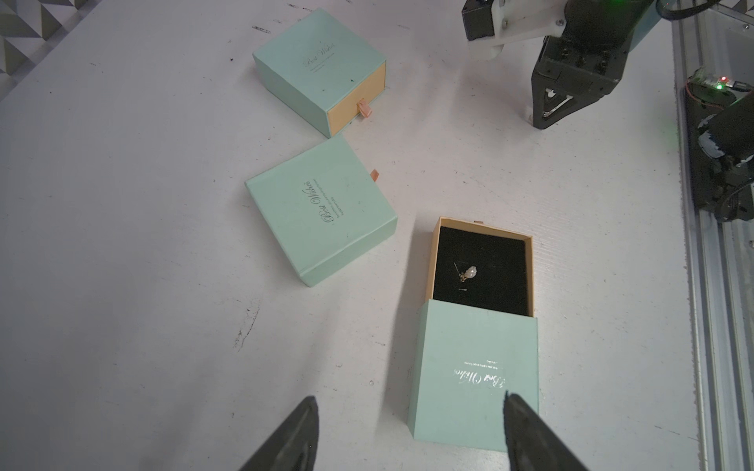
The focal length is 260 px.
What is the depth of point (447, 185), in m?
0.272
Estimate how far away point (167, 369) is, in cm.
19.6
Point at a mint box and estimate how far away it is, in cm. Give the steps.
Location: (320, 67)
Edge pixels: (280, 34), (359, 100)
Size in pixels = √((359 − 280)² + (100 − 34)²) = 103 px
Physical size ≈ 9.5 cm
Depth = focal length × physical size / size in pixels = 260 × 9.5 / 103 = 24.0 cm
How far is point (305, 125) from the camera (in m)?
0.269
